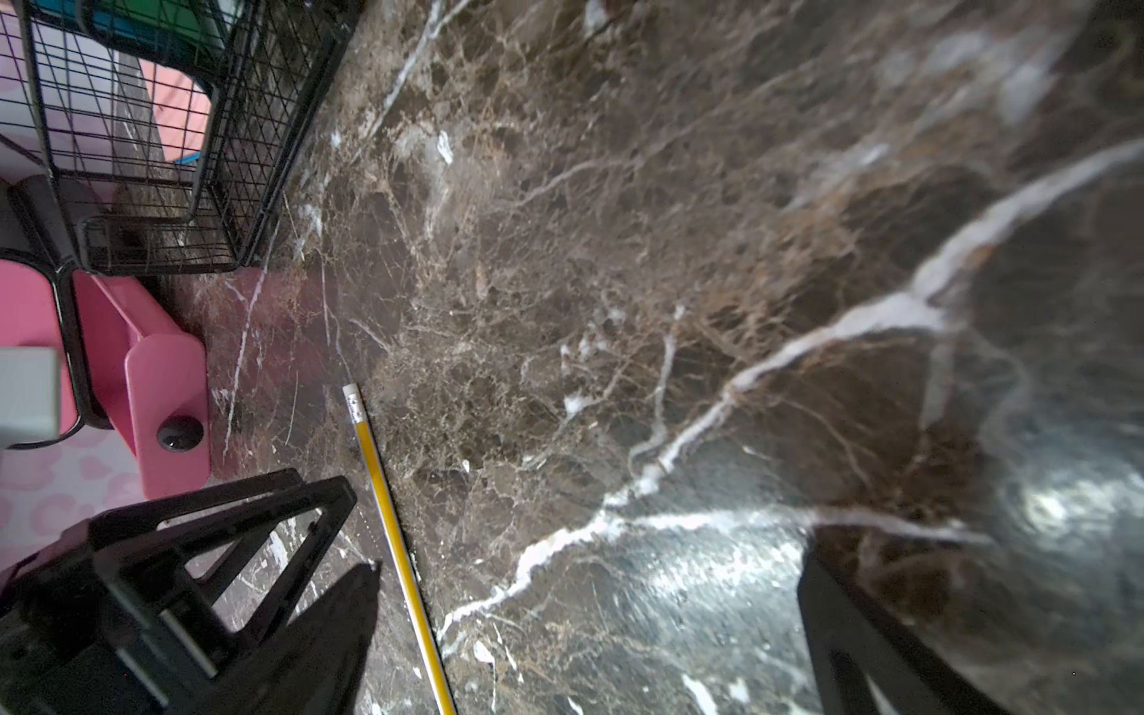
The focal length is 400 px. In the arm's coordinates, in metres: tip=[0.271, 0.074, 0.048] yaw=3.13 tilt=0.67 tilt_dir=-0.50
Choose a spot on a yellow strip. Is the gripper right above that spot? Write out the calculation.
Yellow strip: at (431, 656)
Where the gripper would land: (655, 514)
Error right in the picture ~ -0.121 m
Error up in the picture ~ -0.115 m
Picture right, in the arm's axes = (cos(yaw), sin(yaw)) = (cos(3.13), sin(3.13)) = (-1.000, 0.012)
Picture up, in the arm's axes = (-sin(yaw), cos(yaw)) = (-0.012, -1.000)
Move = error right * picture right + error up * picture up = -0.121 * (-1.000, 0.012) + (-0.115) * (-0.012, -1.000) = (0.122, 0.114) m
New position = tip + move = (0.271, 0.074) + (0.122, 0.114) = (0.393, 0.188) m
Length of the move = sqrt(0.122**2 + 0.114**2) = 0.167 m
Lined up (within 0.02 m)? 0.167 >= 0.02, so no
